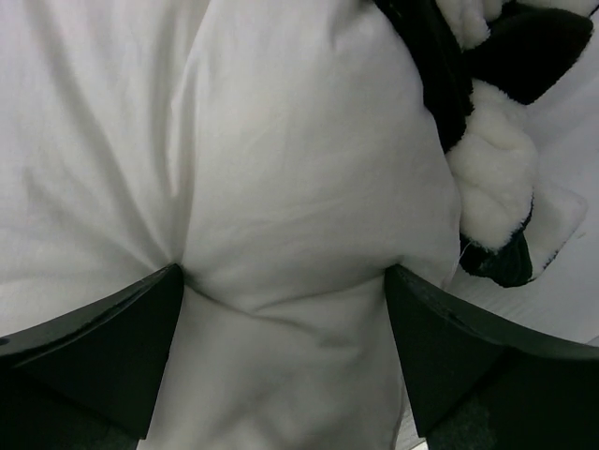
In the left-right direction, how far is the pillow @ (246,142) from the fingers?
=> 1.2 centimetres left to line up with the pillow @ (246,142).
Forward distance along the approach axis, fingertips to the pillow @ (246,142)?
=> 1.7 centimetres along the approach axis.
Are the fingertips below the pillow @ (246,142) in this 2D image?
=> Yes.
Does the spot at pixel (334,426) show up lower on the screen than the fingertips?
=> Yes.
